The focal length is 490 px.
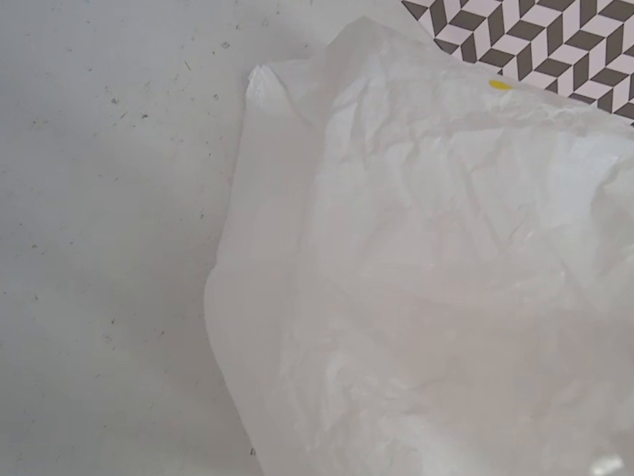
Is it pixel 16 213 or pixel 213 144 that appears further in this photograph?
pixel 213 144

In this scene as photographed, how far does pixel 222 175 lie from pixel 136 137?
0.046 meters

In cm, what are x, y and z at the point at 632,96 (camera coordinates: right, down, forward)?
(34.3, -14.2, 52.0)

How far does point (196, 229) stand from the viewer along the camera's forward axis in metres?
0.253

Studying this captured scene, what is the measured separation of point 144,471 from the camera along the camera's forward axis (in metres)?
0.198

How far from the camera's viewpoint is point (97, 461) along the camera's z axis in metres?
0.189

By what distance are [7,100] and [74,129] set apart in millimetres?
25

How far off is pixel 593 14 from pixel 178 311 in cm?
47.9

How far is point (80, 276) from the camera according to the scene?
212 millimetres

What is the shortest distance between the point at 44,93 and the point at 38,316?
0.095m

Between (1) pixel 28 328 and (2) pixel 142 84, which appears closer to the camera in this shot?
(1) pixel 28 328

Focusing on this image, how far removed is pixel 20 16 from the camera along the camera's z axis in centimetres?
24.2

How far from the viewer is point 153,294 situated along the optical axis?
227mm

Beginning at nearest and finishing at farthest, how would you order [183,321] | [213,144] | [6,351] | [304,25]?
[6,351] → [183,321] → [213,144] → [304,25]

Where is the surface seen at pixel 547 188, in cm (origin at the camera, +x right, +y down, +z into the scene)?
(7.5, -1.5, 15.6)

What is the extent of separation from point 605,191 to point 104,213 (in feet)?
0.656

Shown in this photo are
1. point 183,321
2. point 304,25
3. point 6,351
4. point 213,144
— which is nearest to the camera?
point 6,351

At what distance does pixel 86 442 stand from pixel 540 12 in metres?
0.514

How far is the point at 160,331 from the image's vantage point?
8.75 inches

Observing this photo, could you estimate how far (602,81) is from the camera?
51.7 cm

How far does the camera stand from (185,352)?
225 millimetres

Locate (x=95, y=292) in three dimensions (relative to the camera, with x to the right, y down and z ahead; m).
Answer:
(-0.091, 0.023, 0.213)

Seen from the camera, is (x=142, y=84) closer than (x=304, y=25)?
Yes
